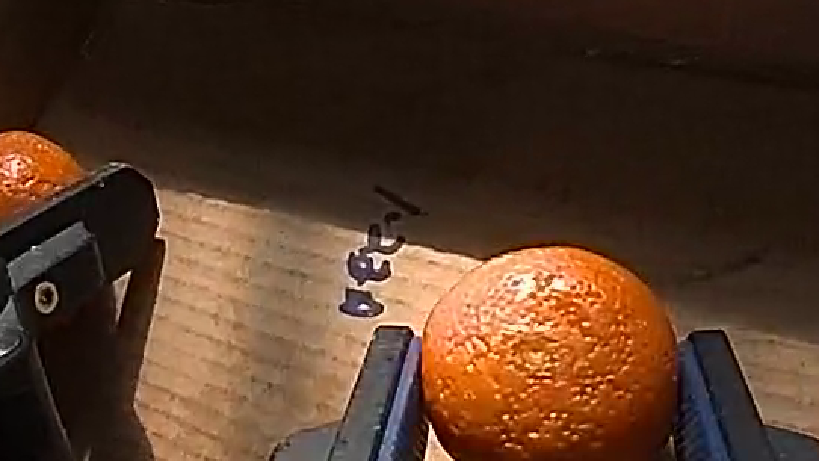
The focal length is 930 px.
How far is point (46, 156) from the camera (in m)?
0.149
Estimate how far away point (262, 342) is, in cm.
14.7
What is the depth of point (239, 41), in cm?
17.6
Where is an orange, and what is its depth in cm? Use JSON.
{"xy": [550, 363], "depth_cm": 10.7}
